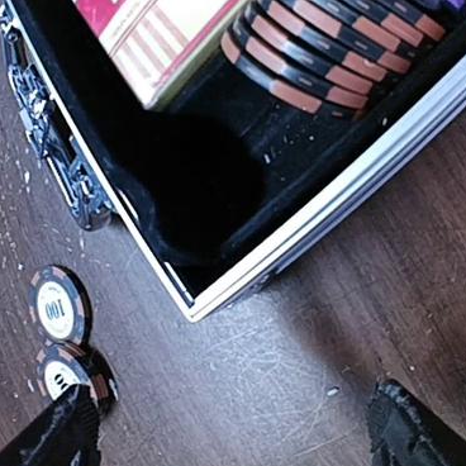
- From the wrist cam's point of view, where is the case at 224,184 relative to the gripper's aim, horizontally and vertically? I need it in mm.
- Left 2mm; up 35mm
- Along the approach direction, how far is the case past the fingertips? I need it in mm.
- ~51mm
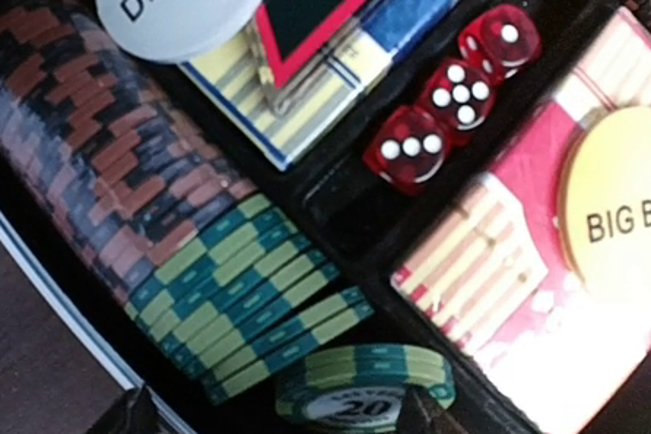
- From the wrist cam's point of view, where is the yellow disc relative to the gripper's aim, horizontally and vertically? I need it in mm.
- Right 82mm; up 43mm
- Along the approach direction, how far is the yellow disc past the fingertips? I need it in mm.
- ~18mm
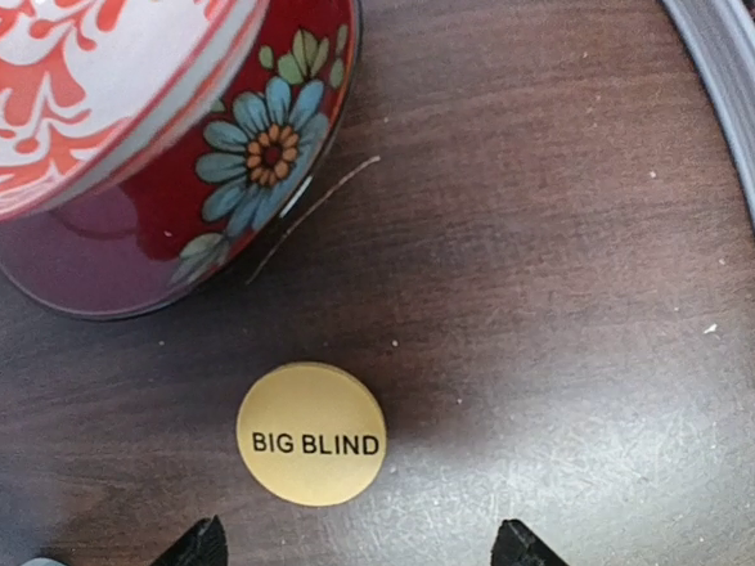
- From the wrist cam's point of view, where is the red-and-white bowl at 58,95 relative to the gripper's aim, horizontally and vertically? I need it in mm.
- Left 95mm; up 110mm
- Along the approach direction, how far is the yellow disc past the fingertips? I need it in mm.
- ~41mm
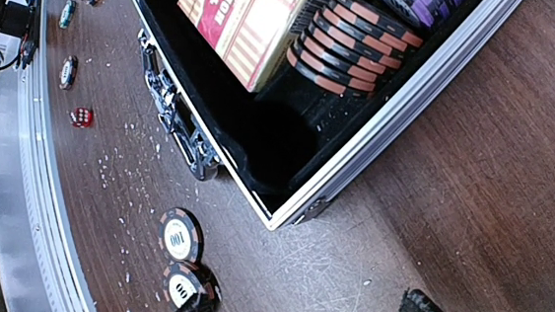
- Along the approach direction, how far is the red die at 81,116 past the fingertips? I need it in mm.
- ~191mm
